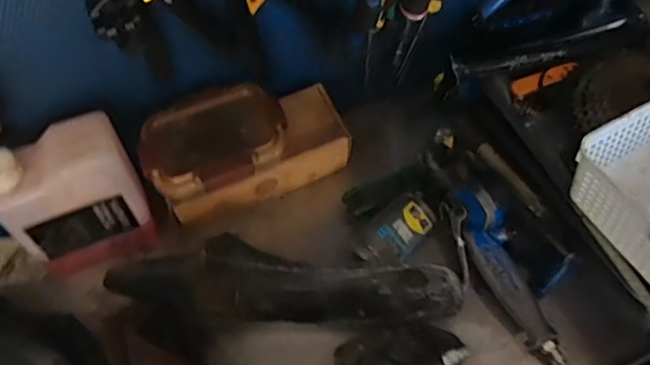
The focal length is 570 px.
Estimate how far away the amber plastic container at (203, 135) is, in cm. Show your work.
Endpoints: (141, 168), (283, 111)
Physical size ≈ 16.2 cm
Size in the image = √((283 - 141)² + (168 - 111)²) = 153 px
Depth = focal length · physical size / size in the image = 570 · 16.2 / 153 = 60.4 cm
